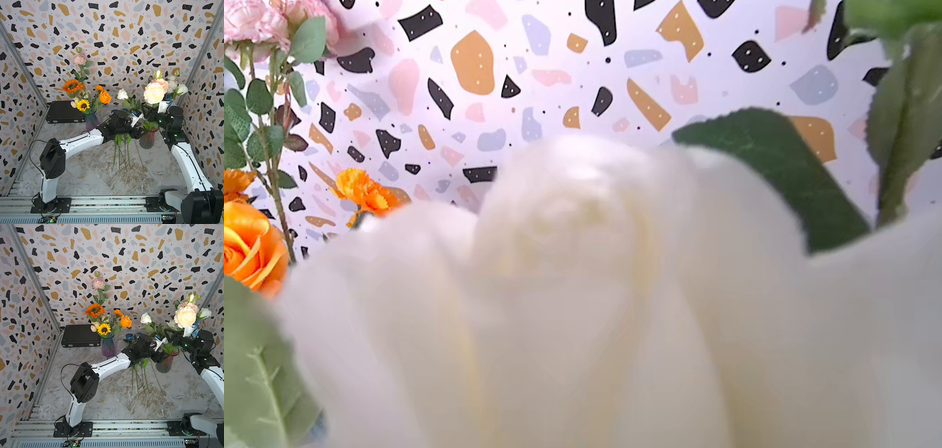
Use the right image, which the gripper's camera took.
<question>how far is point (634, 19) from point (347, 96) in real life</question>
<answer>around 369 mm</answer>
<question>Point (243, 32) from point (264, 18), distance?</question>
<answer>around 26 mm</answer>
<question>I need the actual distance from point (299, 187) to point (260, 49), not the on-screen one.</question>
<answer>around 343 mm</answer>
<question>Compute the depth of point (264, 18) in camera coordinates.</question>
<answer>around 386 mm</answer>
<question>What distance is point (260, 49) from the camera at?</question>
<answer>around 392 mm</answer>
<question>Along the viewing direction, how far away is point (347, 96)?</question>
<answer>around 546 mm</answer>
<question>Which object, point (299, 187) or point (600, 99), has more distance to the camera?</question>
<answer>point (299, 187)</answer>
